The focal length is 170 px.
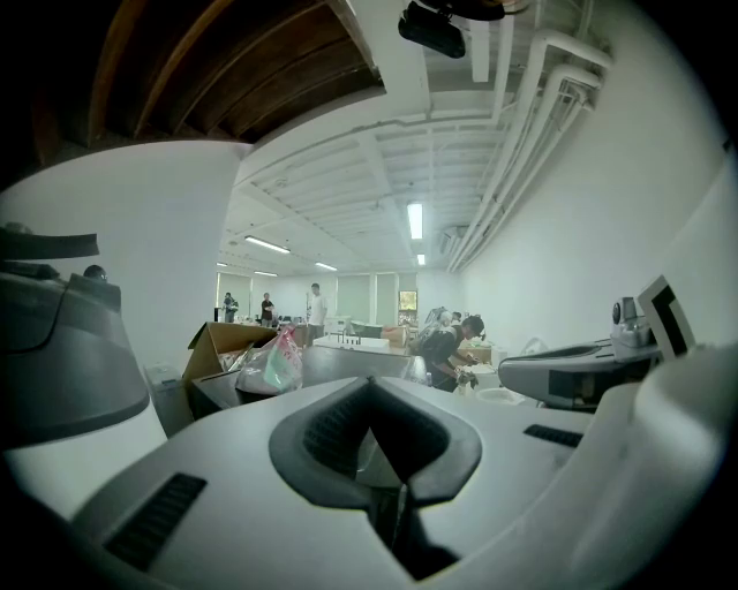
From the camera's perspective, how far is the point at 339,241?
4.057 metres

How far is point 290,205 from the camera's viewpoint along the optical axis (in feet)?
8.544

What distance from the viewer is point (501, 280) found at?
265.0 cm

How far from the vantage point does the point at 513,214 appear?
201.2cm

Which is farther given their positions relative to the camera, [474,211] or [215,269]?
[474,211]

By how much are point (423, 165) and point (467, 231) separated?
6.057 feet

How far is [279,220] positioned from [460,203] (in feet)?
10.101

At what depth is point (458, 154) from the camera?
1.454 m

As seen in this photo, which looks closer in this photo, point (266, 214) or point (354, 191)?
point (354, 191)

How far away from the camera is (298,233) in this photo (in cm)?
348.7

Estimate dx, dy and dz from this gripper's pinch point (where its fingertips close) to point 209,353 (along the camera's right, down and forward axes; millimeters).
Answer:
(-817, 257, 582)

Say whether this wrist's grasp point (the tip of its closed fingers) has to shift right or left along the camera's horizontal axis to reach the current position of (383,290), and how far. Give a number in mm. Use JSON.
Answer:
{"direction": "right", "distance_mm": 451}

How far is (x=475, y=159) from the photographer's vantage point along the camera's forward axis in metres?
1.461

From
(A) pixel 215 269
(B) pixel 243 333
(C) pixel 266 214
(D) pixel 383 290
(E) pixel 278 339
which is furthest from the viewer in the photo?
(D) pixel 383 290

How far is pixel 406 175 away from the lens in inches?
74.73

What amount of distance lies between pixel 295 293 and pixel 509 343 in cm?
514.7

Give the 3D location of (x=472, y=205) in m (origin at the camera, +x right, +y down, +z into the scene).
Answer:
(1.663, -1.383, 2.348)

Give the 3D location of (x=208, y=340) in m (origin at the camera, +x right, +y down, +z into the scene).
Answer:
(-0.824, 0.248, 0.708)

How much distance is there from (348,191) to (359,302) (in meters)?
3.007

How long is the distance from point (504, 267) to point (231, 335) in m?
3.604

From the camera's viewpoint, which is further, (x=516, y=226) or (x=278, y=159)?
(x=516, y=226)

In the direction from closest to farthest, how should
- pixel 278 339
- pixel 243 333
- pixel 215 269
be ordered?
pixel 278 339
pixel 243 333
pixel 215 269

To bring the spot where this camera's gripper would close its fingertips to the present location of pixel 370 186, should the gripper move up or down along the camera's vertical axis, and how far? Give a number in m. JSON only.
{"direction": "up", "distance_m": 1.508}

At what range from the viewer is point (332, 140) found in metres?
1.198

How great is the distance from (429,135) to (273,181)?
1979mm

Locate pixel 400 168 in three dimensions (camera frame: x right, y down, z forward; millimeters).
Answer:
(402, -1475, 1796)

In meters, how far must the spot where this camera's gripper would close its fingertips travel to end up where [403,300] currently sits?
4.704
